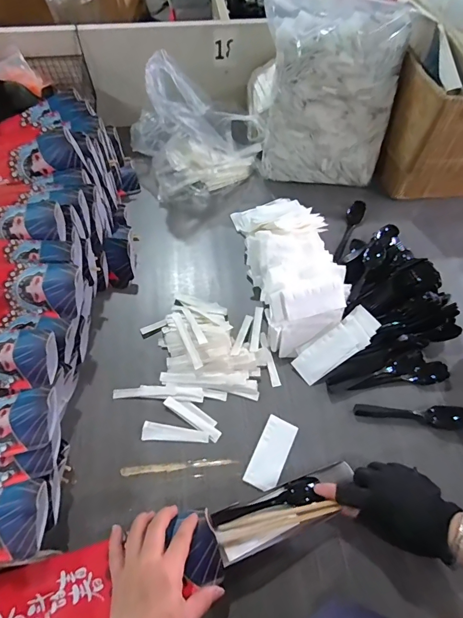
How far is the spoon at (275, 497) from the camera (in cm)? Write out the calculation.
Opposite edges: (210, 514), (313, 488)
Physical size across the line of sight ≈ 13.2 cm
Size in the image = √((313 − 210)² + (514 − 488)²) = 106 px
Focal length ≈ 380 px
Distance = focal length × physical size ÷ size in the image = 380 × 13.2 ÷ 106 = 47.3 cm
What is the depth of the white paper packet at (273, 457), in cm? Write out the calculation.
Opposite edges: (286, 421), (256, 488)
Physical size across the line of sight ≈ 10.0 cm
Size in the image = √((286 − 256)² + (488 − 421)²) = 73 px
Distance = focal length × physical size ÷ size in the image = 380 × 10.0 ÷ 73 = 52.1 cm
